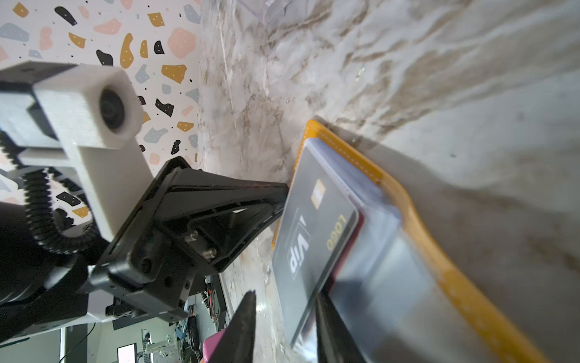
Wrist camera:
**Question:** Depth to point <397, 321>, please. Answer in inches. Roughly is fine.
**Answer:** I'd say 3in.

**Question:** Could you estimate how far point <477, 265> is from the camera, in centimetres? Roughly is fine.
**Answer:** It's about 6cm away.

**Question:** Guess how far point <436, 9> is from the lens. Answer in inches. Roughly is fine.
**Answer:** Approximately 3in.

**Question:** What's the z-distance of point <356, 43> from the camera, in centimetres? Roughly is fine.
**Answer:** About 10cm.

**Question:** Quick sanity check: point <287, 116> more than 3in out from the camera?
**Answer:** yes

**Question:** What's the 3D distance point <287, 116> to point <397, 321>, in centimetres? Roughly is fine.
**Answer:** It comes to 12cm.

